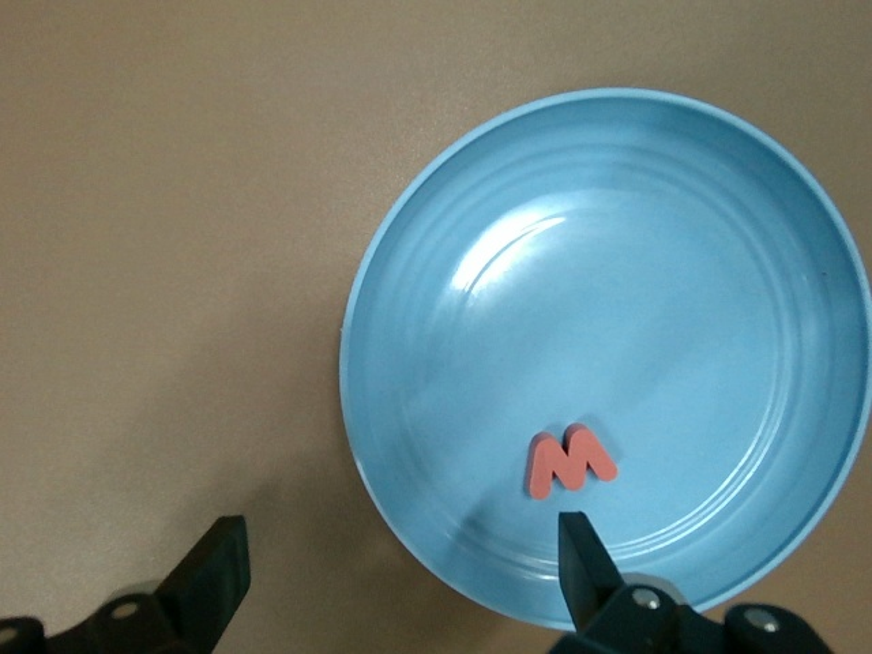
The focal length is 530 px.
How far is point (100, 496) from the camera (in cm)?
20.5
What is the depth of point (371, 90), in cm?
20.1
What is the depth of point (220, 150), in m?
0.199
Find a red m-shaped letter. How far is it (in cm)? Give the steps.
Pixel: (549, 462)
Endpoints: (528, 469), (604, 448)
Apparent size = √((604 − 528)² + (469 − 448)²) = 79 px
True size ≈ 3.1 cm
Distance = focal length × true size / apparent size = 530 × 3.1 / 79 = 20.8 cm
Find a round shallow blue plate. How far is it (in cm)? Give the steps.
Pixel: (616, 262)
Endpoints: (571, 93), (635, 571)
Apparent size = √((635 − 571)² + (571 − 93)²) = 482 px
True size ≈ 18.4 cm
Distance = focal length × true size / apparent size = 530 × 18.4 / 482 = 20.2 cm
